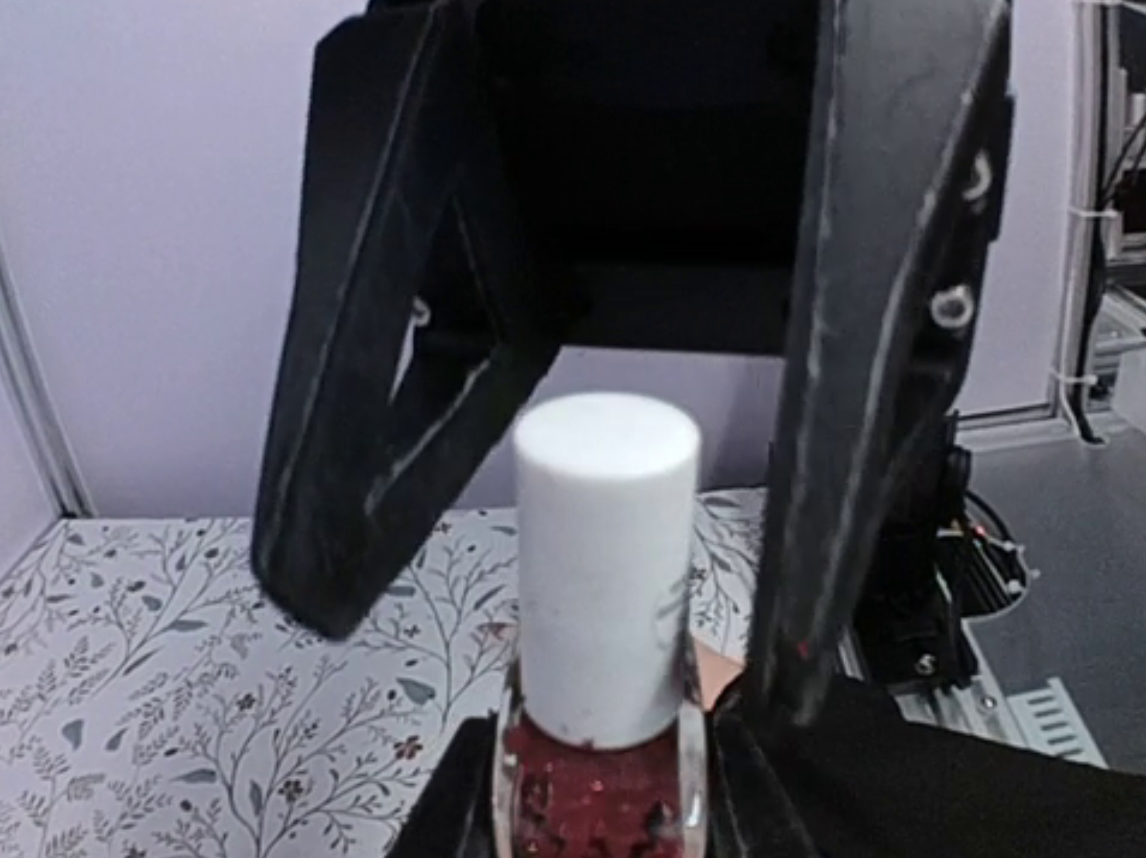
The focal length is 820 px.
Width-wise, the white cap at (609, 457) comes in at 0.6 in.
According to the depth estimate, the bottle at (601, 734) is 2.7 in from the camera.
